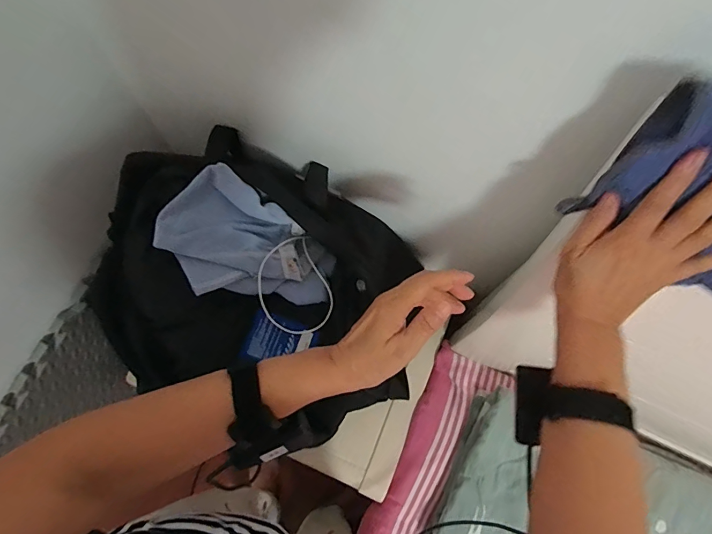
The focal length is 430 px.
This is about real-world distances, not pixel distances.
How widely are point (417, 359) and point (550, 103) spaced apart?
0.513 m

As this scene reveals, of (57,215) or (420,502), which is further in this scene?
(420,502)

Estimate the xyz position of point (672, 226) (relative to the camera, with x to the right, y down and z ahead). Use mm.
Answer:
(237, -30, 319)

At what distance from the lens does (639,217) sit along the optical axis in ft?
1.068

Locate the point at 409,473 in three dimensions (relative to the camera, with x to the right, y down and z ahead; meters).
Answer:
(0.094, 0.363, 0.750)

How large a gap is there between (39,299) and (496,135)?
814mm

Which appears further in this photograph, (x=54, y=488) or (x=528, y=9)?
(x=528, y=9)

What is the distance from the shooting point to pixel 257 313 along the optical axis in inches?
22.54

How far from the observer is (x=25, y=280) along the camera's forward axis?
2.150ft

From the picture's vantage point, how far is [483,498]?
0.666 metres

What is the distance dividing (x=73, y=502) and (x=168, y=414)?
0.245 ft

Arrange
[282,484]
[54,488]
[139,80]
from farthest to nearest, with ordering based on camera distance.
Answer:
[282,484]
[139,80]
[54,488]

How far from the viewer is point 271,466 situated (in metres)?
1.119

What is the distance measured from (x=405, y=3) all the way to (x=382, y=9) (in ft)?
0.108

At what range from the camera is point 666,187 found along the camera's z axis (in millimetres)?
312

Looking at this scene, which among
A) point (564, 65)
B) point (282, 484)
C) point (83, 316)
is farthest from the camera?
point (282, 484)

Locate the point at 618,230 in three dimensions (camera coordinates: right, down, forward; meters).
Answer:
(0.207, -0.028, 0.336)

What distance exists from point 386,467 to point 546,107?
27.20 inches

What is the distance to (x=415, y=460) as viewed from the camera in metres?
0.749

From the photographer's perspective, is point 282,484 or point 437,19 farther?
point 282,484

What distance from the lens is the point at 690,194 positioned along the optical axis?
312 mm

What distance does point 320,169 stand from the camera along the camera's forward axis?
2.117ft

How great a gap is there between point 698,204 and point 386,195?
1.390ft
